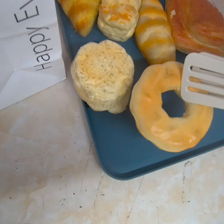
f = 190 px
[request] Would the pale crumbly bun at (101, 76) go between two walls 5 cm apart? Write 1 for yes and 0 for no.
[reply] 0
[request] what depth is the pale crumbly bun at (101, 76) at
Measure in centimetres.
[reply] ~23.9 cm.
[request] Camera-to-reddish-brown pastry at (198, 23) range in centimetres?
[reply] ~30.1 cm.
